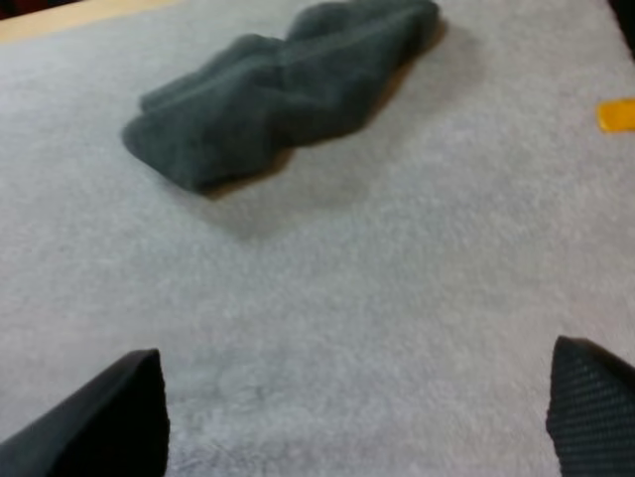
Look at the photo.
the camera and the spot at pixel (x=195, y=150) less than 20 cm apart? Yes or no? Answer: No.
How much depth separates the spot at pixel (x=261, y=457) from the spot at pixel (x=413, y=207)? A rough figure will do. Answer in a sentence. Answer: In this image, the spot at pixel (x=413, y=207) is behind the spot at pixel (x=261, y=457) by roughly 6 cm.
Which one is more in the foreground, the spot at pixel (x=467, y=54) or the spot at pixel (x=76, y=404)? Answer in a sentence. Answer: Between the spot at pixel (x=467, y=54) and the spot at pixel (x=76, y=404), the one more in the foreground is the spot at pixel (x=76, y=404).
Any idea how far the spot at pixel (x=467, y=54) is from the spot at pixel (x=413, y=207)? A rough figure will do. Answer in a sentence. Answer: The distance from the spot at pixel (x=467, y=54) to the spot at pixel (x=413, y=207) is 13 cm.
